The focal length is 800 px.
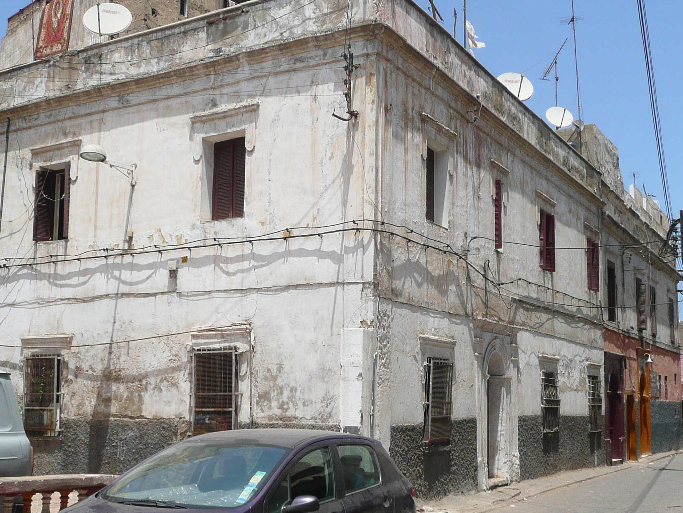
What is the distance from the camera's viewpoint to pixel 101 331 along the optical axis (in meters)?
14.5

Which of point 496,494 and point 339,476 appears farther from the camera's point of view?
point 496,494

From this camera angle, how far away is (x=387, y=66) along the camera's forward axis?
12.6 metres

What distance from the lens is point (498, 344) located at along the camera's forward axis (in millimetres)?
15718

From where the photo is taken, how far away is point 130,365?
14.0 metres

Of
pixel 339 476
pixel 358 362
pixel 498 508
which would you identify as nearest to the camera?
pixel 339 476

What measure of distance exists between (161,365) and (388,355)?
407cm

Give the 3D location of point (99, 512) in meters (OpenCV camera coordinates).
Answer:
(-1.72, 1.82, 5.73)

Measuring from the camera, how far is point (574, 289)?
20.0 meters

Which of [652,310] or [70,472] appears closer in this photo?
[70,472]

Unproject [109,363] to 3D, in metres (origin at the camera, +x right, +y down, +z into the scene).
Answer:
(-4.09, 1.90, 14.30)

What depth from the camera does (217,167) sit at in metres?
14.1

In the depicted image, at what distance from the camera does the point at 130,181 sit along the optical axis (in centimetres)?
1468

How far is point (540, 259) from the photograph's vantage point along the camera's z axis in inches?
711

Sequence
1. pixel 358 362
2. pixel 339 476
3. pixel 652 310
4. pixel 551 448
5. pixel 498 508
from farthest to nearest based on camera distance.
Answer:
1. pixel 652 310
2. pixel 551 448
3. pixel 498 508
4. pixel 358 362
5. pixel 339 476

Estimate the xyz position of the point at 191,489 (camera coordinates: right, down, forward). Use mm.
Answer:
(-1111, 1733, 5953)

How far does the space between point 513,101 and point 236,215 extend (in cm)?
700

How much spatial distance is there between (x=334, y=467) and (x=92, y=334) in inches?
364

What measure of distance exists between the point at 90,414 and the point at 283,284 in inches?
184

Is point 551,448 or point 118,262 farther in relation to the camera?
point 551,448

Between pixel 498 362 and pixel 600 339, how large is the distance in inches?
277

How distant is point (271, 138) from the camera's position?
1319 centimetres

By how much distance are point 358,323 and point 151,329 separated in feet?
13.5
